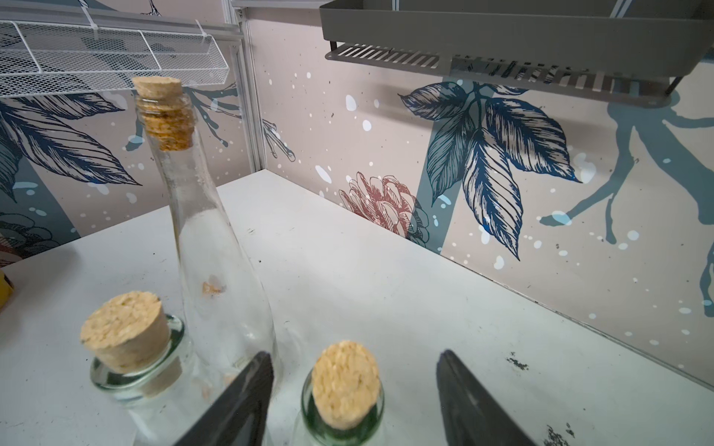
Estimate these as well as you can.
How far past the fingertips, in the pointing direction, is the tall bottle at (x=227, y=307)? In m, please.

Looks like 0.092 m.

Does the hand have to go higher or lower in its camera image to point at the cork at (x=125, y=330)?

I'd say up.

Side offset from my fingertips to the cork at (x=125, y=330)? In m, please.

Estimate: 0.079 m to the left.

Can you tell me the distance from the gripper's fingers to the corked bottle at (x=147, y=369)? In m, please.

0.078 m.

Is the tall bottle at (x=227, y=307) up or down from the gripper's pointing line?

Shift down.

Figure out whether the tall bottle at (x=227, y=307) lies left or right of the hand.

That's left.

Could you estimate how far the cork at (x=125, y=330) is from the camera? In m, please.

Looks like 0.085 m.

